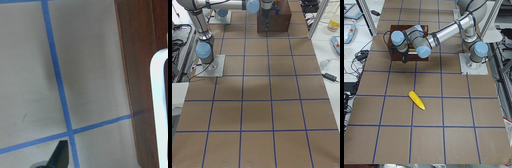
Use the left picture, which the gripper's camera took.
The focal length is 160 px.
Say whether the handle @ (158, 105) is left of the gripper. Answer: no
In the end effector's frame, what's the up/down move from the current aim to the handle @ (158, 105)? Measure in cm. Answer: up: 3.5 cm
How far is the handle @ (158, 105) beyond where the jaws currently end, along the gripper axis? Measure in cm. Answer: 1.1 cm
